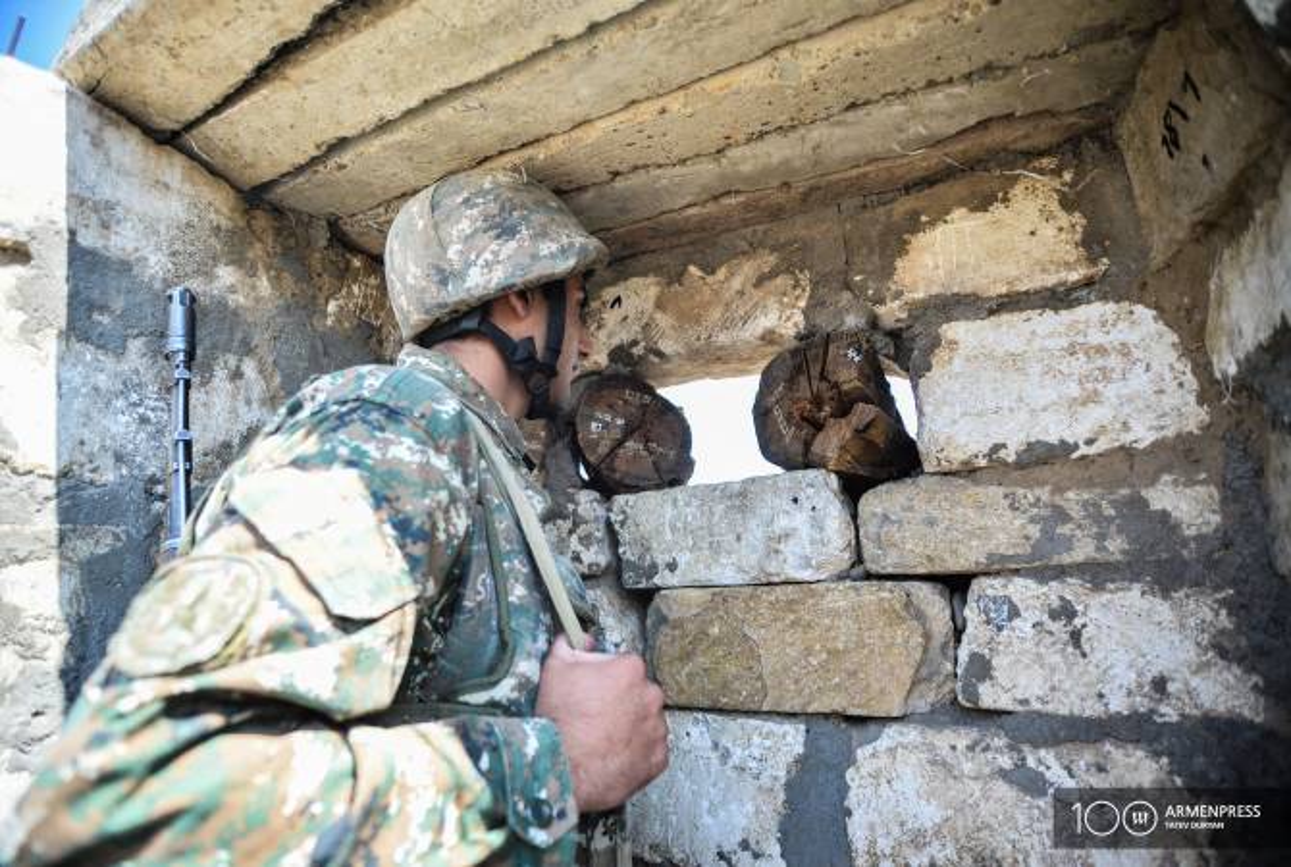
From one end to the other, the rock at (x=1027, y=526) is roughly 41 centimetres.
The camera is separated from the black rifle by 114 centimetres.
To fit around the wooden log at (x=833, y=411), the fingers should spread 19 centimetres.
